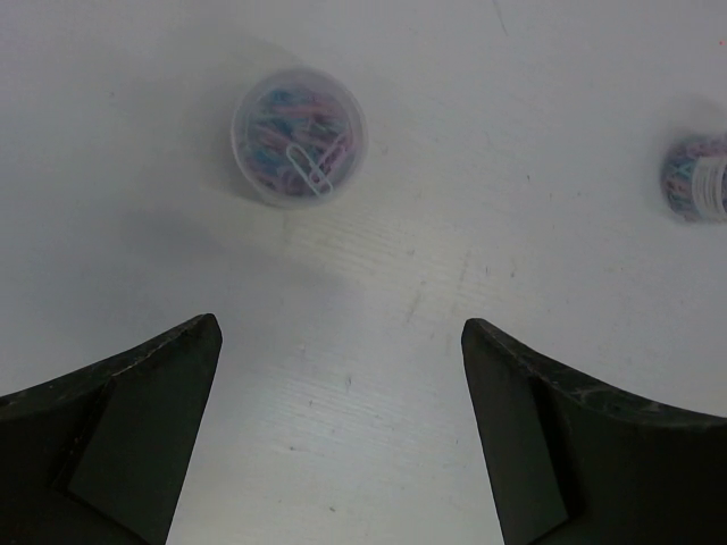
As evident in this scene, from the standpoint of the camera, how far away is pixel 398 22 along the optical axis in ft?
0.811

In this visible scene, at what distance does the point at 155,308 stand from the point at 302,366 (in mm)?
87

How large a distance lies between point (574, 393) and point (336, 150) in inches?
5.82

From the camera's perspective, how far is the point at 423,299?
267 mm

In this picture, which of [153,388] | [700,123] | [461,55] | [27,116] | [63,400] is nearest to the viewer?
[63,400]

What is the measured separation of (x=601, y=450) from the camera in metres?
0.066

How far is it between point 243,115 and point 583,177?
0.211m

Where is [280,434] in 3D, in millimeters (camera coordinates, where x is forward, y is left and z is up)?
(259, 44, -92)

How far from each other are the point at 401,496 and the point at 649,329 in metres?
0.200

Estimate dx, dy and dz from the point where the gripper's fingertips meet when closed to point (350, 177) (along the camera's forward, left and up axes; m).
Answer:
(0.051, -0.003, 0.061)

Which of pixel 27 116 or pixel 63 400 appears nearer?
pixel 63 400

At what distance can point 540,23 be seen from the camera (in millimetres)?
263

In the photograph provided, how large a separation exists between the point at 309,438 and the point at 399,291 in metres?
0.102

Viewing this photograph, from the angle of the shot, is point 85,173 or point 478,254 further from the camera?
point 478,254

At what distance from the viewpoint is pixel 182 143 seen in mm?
233

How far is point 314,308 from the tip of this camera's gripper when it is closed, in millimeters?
107

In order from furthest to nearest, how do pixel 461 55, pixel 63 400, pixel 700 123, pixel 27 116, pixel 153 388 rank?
1. pixel 700 123
2. pixel 461 55
3. pixel 27 116
4. pixel 153 388
5. pixel 63 400

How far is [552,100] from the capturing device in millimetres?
270

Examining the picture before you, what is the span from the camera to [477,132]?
26.2 centimetres

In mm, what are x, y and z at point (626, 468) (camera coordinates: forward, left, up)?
(60, -37, -26)

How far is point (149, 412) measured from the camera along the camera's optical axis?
0.332ft

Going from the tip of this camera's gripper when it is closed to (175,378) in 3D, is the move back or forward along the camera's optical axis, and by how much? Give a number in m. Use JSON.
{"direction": "back", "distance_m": 0.034}

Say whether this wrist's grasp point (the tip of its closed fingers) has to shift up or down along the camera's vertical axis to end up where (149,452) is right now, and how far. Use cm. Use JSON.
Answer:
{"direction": "down", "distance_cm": 2.4}

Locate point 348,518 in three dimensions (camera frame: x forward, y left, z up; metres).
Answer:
(0.272, 0.004, -0.149)

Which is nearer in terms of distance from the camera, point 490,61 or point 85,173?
point 85,173

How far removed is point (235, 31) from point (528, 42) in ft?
0.555

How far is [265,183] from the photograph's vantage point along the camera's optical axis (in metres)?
0.195
